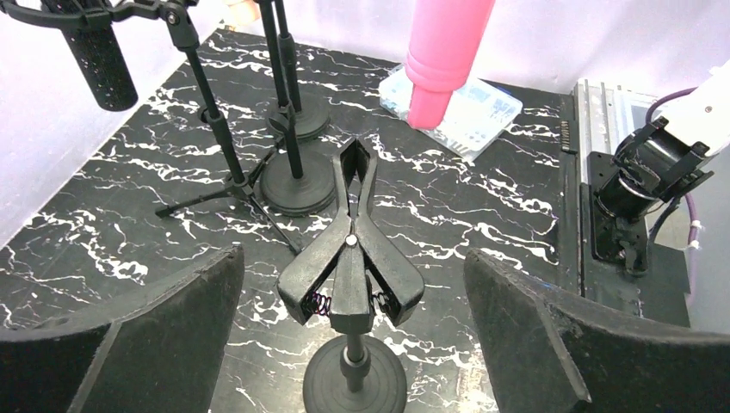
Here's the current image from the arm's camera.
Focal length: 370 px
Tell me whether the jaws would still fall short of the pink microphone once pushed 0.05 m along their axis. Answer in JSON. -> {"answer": true}
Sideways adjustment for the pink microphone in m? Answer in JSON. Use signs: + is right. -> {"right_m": 0.044}
